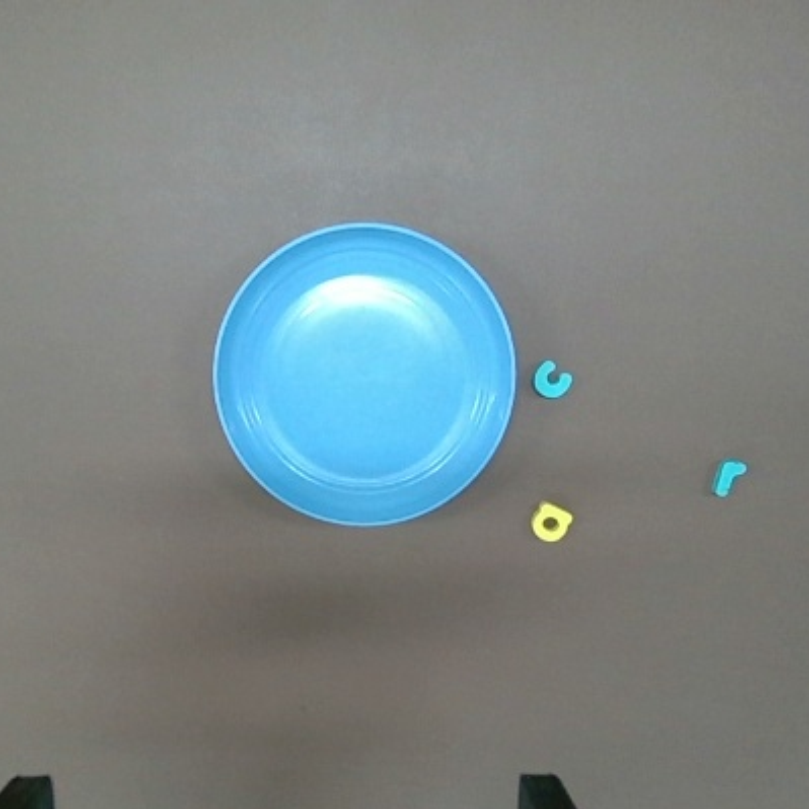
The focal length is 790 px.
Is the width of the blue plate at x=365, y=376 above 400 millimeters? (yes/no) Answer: No
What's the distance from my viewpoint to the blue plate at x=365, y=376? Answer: 53.6 centimeters
